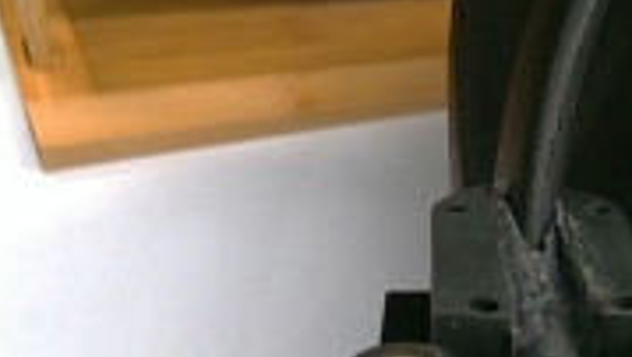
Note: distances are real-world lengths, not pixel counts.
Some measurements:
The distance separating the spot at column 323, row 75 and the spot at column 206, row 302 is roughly 100 mm.
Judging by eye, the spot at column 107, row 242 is 223 mm from the camera.
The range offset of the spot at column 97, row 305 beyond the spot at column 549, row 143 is 108 mm.
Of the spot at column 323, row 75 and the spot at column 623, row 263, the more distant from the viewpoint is the spot at column 323, row 75.
